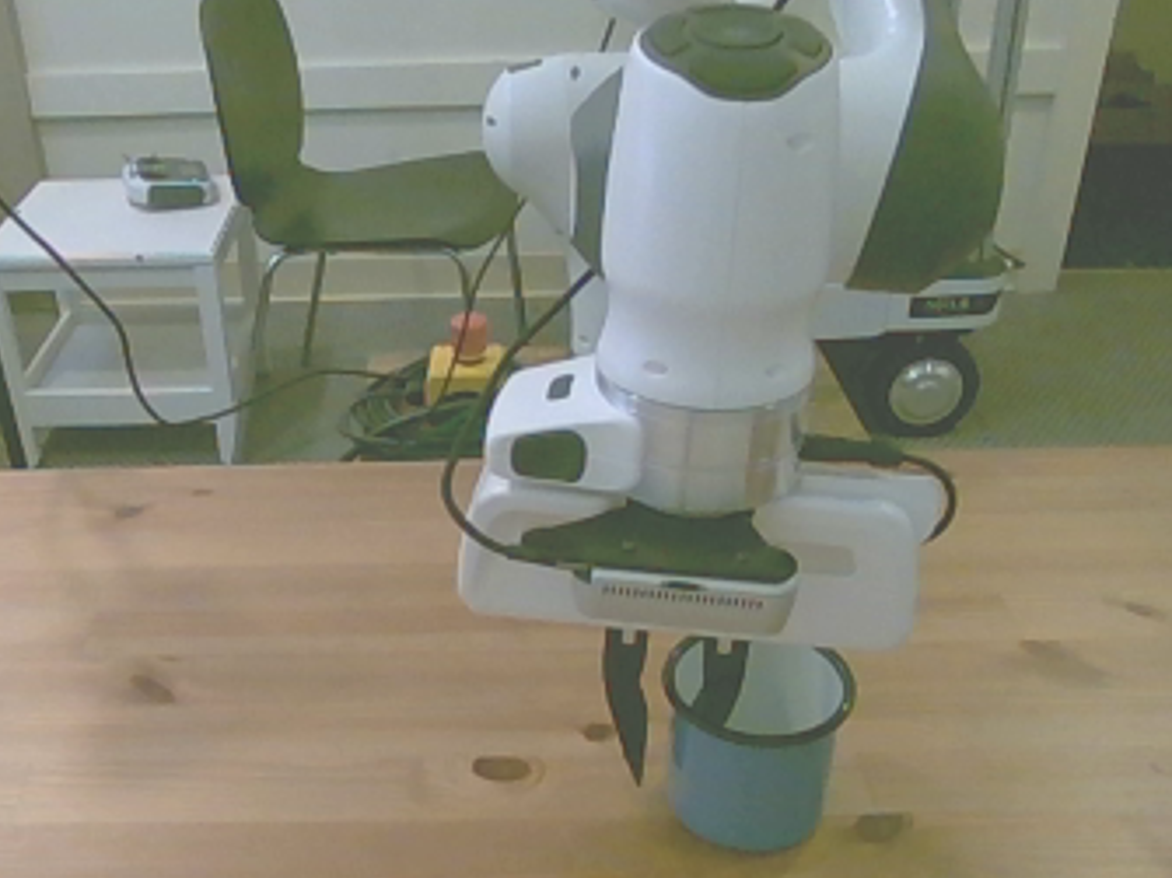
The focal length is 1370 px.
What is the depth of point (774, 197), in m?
0.478
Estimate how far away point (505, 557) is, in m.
0.605
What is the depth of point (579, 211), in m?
0.563
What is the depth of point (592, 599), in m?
0.608
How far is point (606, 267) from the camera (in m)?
0.527
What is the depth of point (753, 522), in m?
0.572
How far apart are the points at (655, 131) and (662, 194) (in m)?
0.022
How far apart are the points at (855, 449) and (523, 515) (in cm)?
14.1
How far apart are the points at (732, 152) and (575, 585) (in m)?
0.207
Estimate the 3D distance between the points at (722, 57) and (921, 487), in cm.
19.8
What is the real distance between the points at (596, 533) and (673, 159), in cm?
17.2
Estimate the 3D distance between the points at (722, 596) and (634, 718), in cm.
8.6
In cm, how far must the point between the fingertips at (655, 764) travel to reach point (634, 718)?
4.0
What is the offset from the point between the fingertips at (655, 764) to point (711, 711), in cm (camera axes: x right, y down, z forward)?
2.0, -3.0, -3.8
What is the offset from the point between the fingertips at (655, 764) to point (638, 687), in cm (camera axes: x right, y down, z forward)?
-1.4, -4.1, -3.7
